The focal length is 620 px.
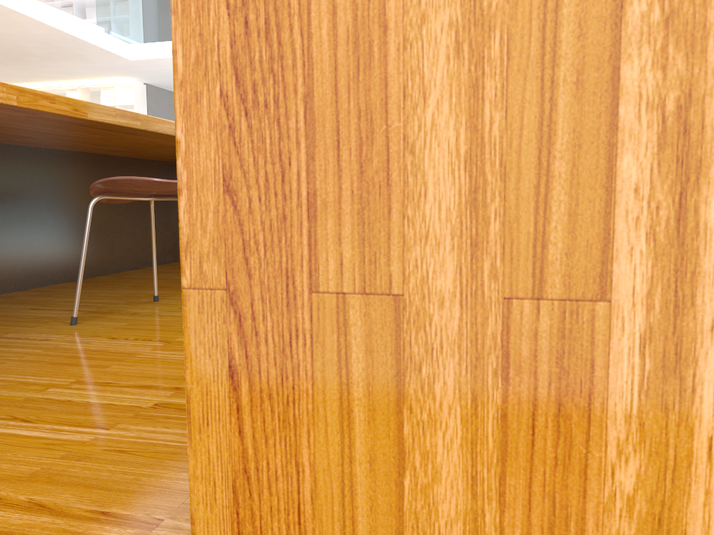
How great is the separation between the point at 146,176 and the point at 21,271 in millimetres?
947

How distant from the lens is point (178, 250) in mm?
3491

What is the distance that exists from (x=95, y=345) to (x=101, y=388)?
0.38 meters

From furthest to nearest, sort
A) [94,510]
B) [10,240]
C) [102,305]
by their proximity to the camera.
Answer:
[10,240], [102,305], [94,510]

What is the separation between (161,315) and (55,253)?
101 centimetres

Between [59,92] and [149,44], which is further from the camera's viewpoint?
[59,92]

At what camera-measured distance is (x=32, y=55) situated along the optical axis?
856 cm

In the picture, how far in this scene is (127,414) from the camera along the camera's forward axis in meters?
0.98

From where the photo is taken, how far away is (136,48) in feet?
28.5

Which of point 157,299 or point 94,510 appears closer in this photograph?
point 94,510

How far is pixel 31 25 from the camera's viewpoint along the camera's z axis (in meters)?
7.38

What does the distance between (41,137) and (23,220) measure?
1.47 feet

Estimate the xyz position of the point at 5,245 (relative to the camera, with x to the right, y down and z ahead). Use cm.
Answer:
(-131, -8, 231)

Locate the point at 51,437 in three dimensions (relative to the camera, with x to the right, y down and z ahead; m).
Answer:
(-0.44, 0.24, 0.89)

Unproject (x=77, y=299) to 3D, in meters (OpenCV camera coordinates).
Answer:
(-0.77, 0.09, 1.71)

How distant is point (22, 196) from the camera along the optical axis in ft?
7.82

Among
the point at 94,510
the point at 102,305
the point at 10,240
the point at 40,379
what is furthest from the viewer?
the point at 10,240

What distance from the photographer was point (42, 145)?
7.88ft

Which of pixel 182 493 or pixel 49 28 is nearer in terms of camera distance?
pixel 182 493

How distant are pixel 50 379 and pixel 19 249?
141 cm

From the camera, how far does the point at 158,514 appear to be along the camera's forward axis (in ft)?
2.19

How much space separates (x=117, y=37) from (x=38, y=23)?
164cm

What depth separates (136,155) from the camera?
2939 mm
